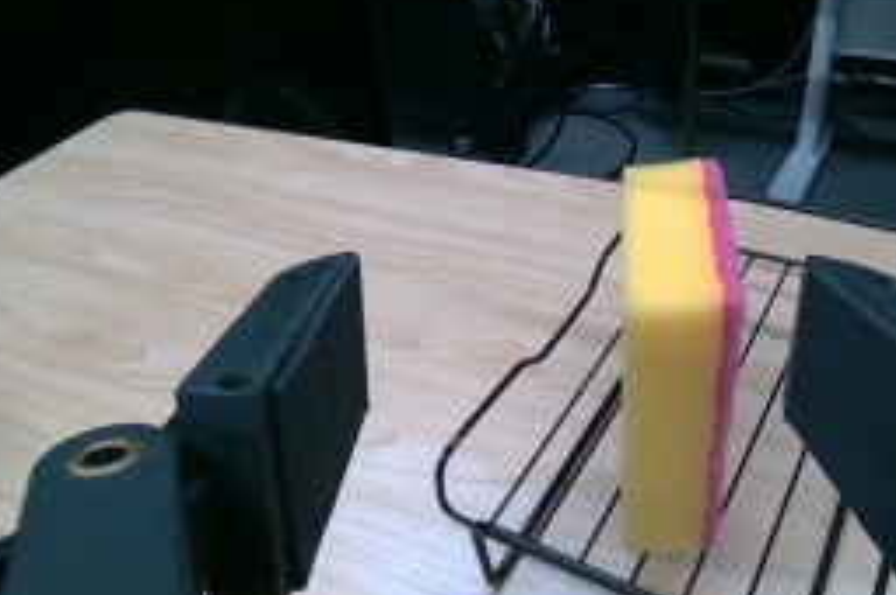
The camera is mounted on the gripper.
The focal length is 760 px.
range the rack seen at (750, 593) to the sponge seen at (680, 267) = 0.12 meters
the sponge span across = 0.03 meters
approx. length of the sponge = 0.12 meters
